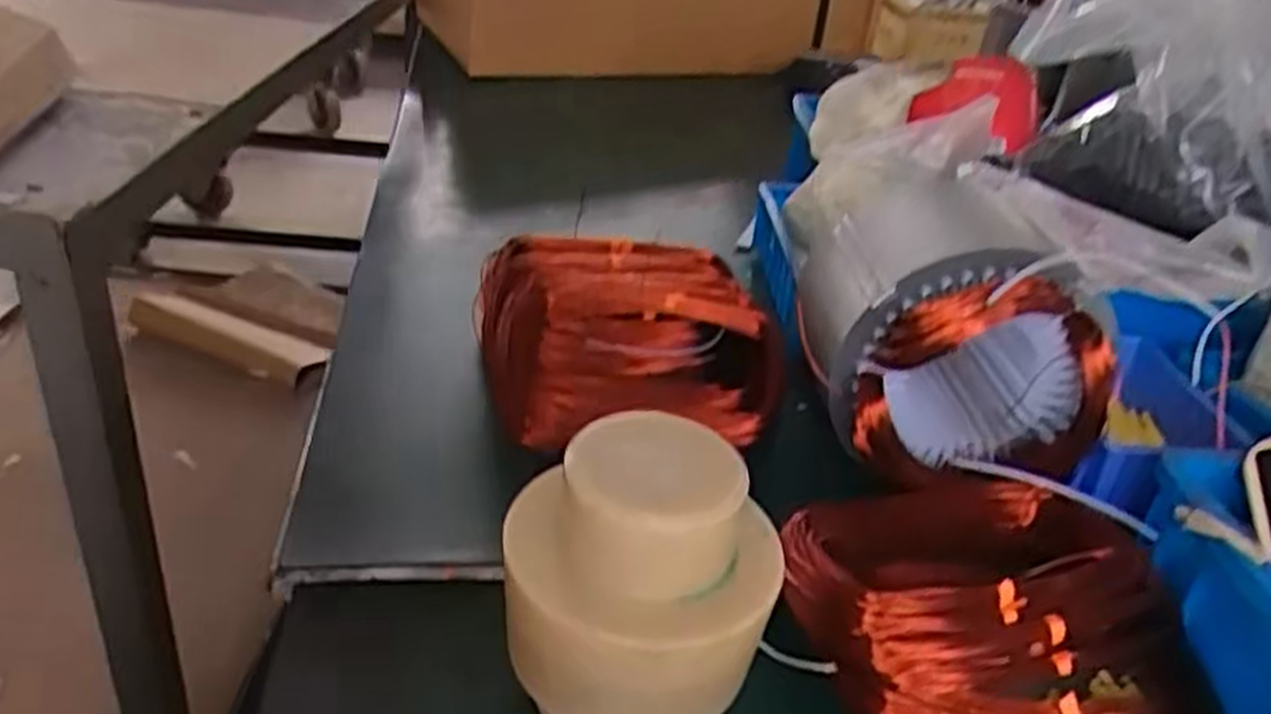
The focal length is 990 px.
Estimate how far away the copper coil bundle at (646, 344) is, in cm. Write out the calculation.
Endpoints: (479, 348), (779, 348)
Physical size ≈ 19.7 cm
Apparent size = 779 - 479 = 300 px
Distance from the camera = focal length · physical size / apparent size = 990 · 19.7 / 300 = 65.0 cm
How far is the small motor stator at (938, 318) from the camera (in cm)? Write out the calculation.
Endpoints: (800, 329), (1116, 329)
Physical size ≈ 18.1 cm
Apparent size = 1116 - 800 = 316 px
Distance from the camera = focal length · physical size / apparent size = 990 · 18.1 / 316 = 56.7 cm
